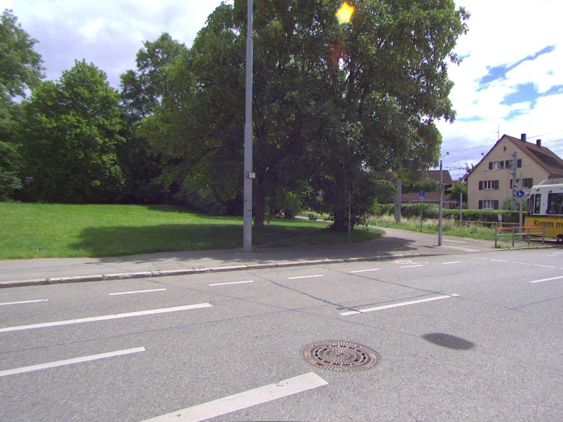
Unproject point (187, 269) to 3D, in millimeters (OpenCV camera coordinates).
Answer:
(-2393, 1427, 8693)

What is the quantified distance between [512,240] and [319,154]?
1305 cm

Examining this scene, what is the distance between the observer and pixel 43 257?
9347 millimetres

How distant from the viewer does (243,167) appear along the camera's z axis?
1200 centimetres

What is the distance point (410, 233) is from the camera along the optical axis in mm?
21615

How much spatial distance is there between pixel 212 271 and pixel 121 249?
13.6ft

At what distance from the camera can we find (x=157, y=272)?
326 inches

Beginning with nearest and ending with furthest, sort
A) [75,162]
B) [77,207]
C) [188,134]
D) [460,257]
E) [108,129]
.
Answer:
[460,257], [188,134], [77,207], [75,162], [108,129]

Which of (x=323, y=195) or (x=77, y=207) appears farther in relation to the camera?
(x=77, y=207)

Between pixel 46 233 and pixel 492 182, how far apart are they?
56.9 metres

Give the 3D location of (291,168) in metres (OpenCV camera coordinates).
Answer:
(0.37, -1.61, 13.58)

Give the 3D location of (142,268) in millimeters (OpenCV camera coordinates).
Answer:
(-3376, 1338, 8322)

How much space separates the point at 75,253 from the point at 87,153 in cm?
2592

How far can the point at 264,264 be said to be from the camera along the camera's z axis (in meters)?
9.83

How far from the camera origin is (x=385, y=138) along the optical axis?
48.1ft

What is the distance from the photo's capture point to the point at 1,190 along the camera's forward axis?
35364 millimetres

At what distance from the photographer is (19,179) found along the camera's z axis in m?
37.7

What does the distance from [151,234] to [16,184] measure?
3204cm

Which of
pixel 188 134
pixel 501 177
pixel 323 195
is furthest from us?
pixel 501 177

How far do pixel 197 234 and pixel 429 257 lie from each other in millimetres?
9174

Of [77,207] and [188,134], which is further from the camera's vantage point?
[77,207]

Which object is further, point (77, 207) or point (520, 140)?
point (520, 140)

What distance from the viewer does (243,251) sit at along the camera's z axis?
38.1 ft
